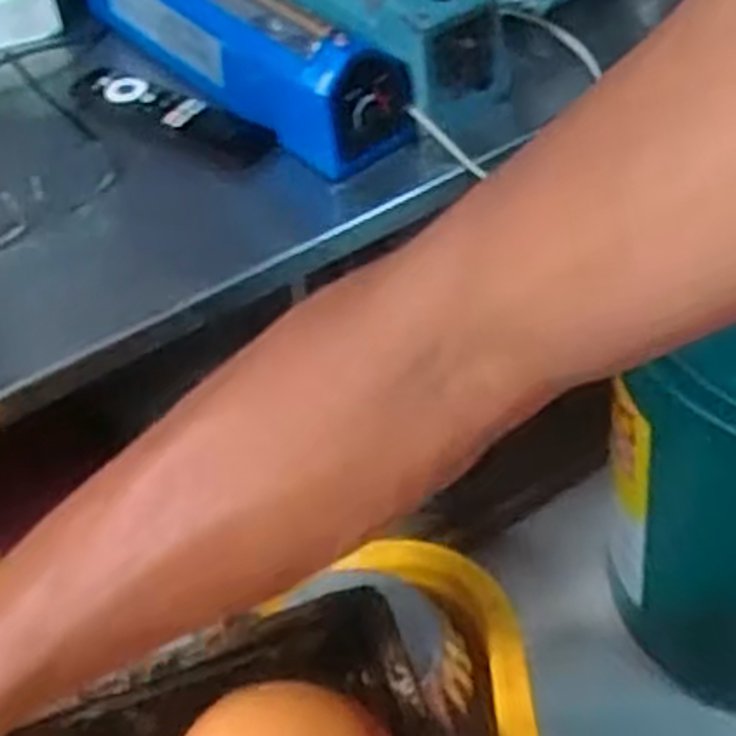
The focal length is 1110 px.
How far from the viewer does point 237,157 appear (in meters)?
0.77

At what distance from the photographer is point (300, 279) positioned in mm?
717

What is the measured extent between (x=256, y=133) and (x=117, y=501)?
0.47 meters

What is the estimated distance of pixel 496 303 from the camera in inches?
12.34

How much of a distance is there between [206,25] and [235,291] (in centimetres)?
22.8

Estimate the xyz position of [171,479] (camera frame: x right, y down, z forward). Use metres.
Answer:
(-0.062, 0.035, 0.356)

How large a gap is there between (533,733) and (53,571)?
231 millimetres

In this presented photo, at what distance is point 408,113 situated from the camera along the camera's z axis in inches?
29.56

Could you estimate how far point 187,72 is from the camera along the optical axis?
82.8 centimetres

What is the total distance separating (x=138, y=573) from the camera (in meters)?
0.35

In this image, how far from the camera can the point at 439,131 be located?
0.76m

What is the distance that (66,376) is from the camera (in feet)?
2.18

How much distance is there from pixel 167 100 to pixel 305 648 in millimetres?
462

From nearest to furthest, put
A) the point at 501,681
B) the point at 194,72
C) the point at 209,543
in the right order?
the point at 209,543, the point at 501,681, the point at 194,72

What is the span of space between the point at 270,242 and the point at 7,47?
339mm

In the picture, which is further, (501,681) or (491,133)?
(491,133)

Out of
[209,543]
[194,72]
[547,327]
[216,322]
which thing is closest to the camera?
[547,327]

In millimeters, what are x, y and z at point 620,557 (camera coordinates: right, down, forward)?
(291, 217, 1316)

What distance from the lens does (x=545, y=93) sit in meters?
0.83

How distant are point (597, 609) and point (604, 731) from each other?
5.32 inches

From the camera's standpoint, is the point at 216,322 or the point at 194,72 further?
the point at 194,72

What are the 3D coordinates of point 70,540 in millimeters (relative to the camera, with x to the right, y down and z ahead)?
(-95, 55, 362)

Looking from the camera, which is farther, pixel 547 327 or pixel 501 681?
pixel 501 681
